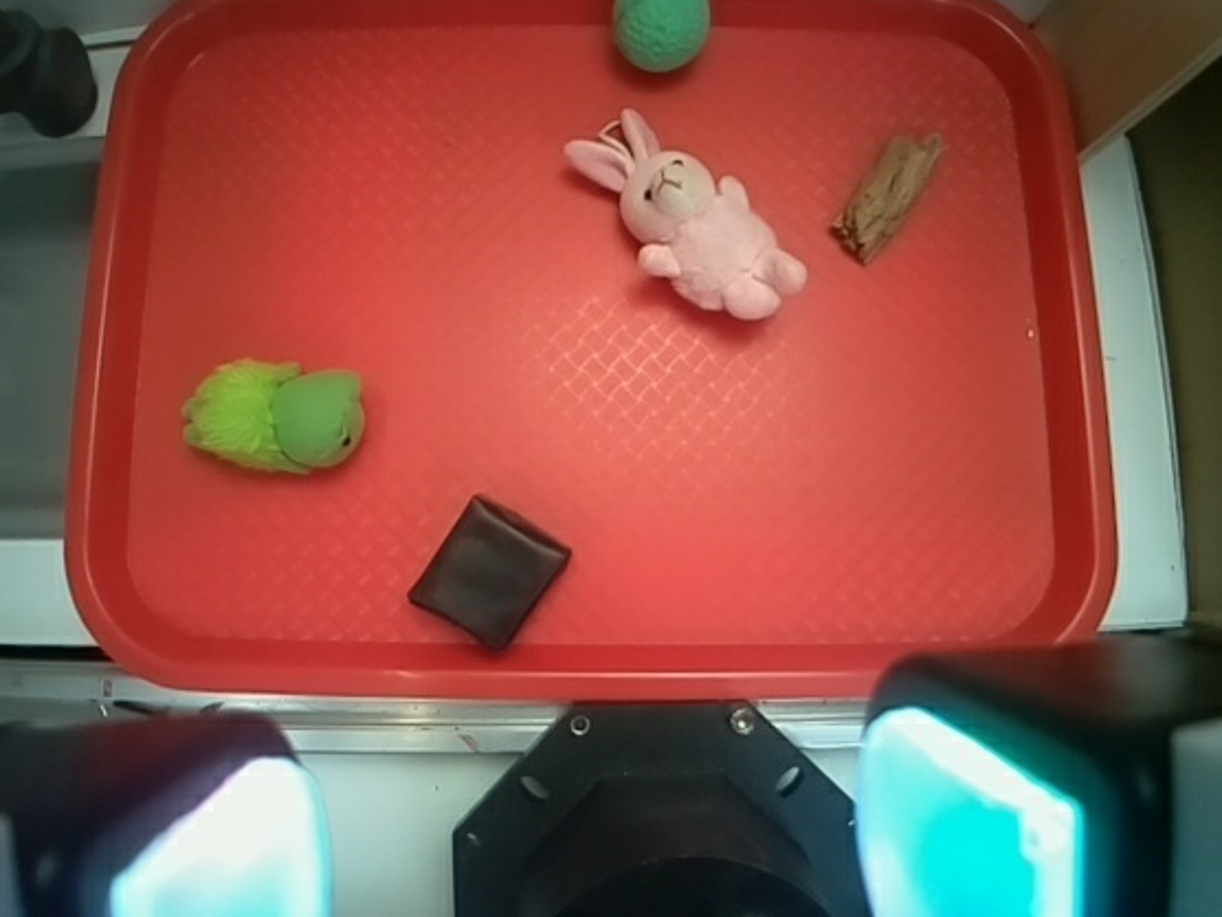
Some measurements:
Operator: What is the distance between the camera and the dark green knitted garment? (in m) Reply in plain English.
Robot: I don't see the dark green knitted garment anywhere in the frame.
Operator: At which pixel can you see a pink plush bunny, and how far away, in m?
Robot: (691,221), 0.278 metres
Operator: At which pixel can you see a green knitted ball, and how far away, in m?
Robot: (658,14), 0.286 metres
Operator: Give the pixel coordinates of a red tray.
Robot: (897,504)
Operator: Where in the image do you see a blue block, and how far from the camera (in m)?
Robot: I'd need a view that shows the blue block, and this one doesn't.
